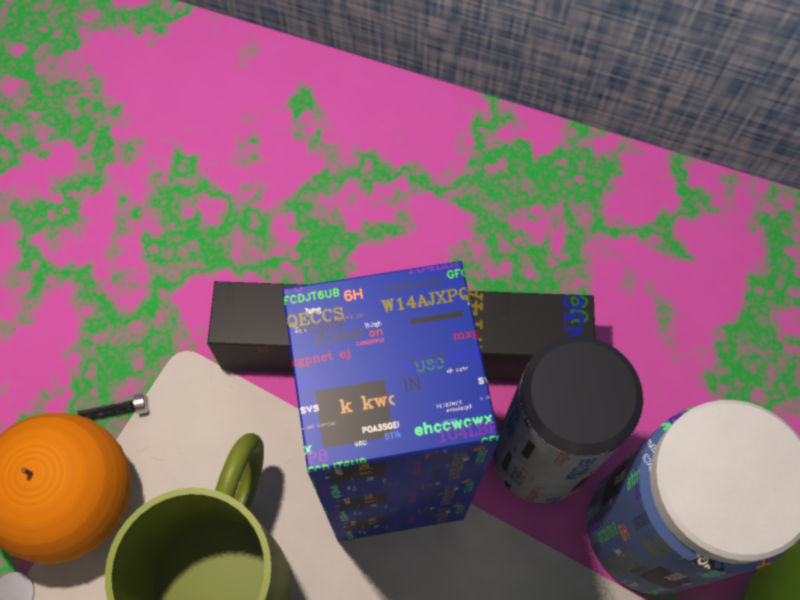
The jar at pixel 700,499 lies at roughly 39.2 cm from the camera.
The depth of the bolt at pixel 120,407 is 54.6 cm.
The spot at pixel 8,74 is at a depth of 63.2 cm.
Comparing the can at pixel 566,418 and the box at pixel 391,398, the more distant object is the can.
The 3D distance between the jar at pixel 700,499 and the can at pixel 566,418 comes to 6.2 cm.
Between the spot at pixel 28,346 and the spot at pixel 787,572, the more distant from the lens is the spot at pixel 28,346.
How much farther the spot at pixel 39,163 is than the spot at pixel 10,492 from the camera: 14.0 cm.
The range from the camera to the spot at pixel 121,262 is 58.6 cm.
